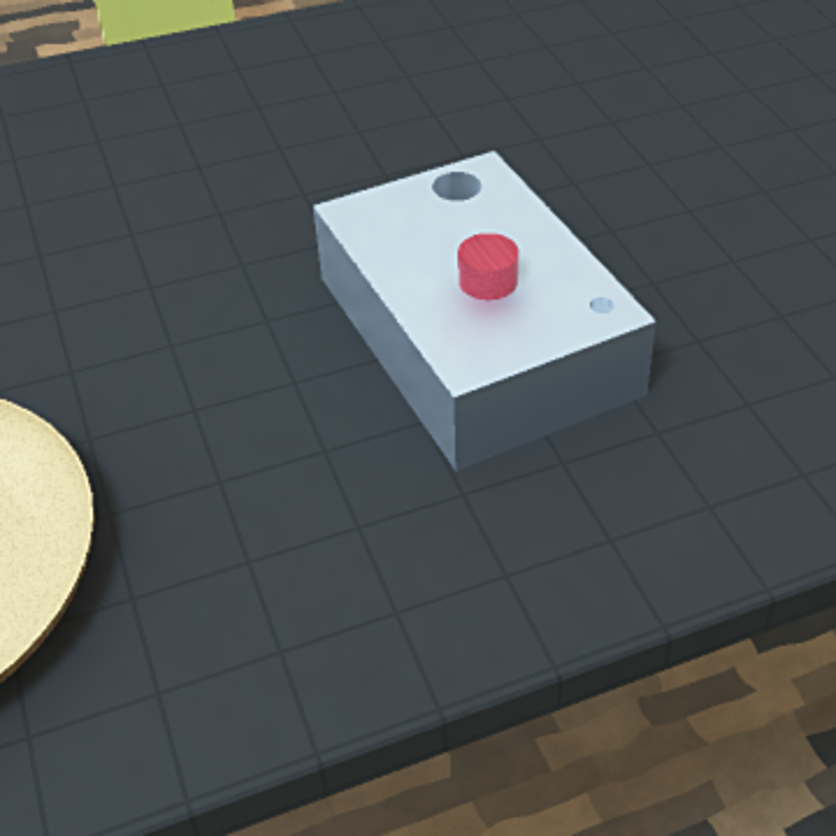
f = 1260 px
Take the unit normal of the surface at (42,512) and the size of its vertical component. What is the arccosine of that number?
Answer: ~24°
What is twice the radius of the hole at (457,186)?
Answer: ~3.1 centimetres
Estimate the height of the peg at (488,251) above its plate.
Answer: ~2.1 centimetres
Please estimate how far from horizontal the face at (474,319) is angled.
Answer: ~0°
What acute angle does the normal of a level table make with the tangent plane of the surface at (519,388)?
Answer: ~0°
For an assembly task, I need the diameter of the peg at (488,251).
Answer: ~3.4 centimetres
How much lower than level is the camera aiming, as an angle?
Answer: ~46°
